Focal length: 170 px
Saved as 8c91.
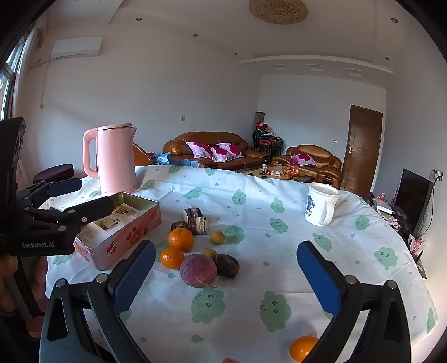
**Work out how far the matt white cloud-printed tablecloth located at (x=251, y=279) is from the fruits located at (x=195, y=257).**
0.10 metres

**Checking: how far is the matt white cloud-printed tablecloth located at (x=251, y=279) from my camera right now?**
0.24 metres

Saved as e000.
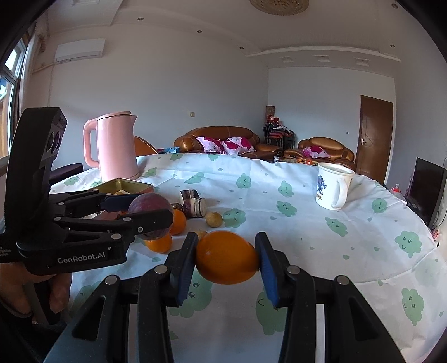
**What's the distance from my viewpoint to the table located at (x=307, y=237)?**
0.26 metres

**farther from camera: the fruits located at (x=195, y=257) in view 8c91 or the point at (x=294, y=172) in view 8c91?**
the point at (x=294, y=172) in view 8c91

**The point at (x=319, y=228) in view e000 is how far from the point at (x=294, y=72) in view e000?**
4.89 metres

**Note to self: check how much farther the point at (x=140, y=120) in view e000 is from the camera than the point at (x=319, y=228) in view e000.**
1.98 metres

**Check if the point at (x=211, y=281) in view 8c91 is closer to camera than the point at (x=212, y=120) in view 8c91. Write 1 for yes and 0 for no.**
1

